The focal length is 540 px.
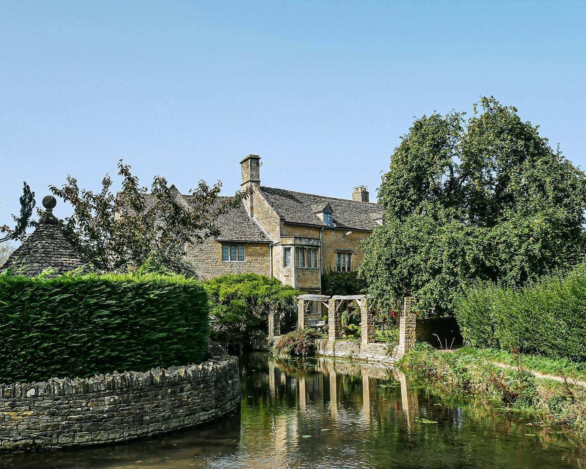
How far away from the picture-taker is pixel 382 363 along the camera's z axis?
2830 centimetres

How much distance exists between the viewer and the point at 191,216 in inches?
971

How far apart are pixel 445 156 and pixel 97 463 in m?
24.2

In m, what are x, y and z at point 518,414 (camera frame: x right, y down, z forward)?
(6.25, 5.01, 15.15)

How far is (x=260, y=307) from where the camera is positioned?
115 feet

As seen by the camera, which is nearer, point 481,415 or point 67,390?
point 67,390

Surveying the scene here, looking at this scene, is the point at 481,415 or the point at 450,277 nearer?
the point at 481,415

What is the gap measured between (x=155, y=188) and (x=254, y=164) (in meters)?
19.4

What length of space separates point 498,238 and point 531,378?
1140 cm

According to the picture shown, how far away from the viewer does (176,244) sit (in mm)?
24653

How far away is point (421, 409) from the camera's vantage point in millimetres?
16099

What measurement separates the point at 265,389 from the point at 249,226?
23173 mm

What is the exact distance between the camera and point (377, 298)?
1170 inches

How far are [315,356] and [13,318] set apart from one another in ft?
73.8

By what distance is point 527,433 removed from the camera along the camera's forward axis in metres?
13.1

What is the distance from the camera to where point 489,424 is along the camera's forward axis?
46.2 ft

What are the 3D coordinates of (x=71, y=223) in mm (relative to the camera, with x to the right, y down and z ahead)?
(-9799, -465, 23228)

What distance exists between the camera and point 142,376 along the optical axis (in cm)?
1243

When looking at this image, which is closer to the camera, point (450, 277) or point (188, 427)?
point (188, 427)

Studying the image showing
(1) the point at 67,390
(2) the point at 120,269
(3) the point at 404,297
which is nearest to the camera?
(1) the point at 67,390

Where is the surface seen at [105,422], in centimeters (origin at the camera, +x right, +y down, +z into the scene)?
(-421, 423, 1174)

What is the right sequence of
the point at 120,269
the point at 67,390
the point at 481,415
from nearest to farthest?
the point at 67,390 → the point at 481,415 → the point at 120,269

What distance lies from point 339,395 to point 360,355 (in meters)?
11.7
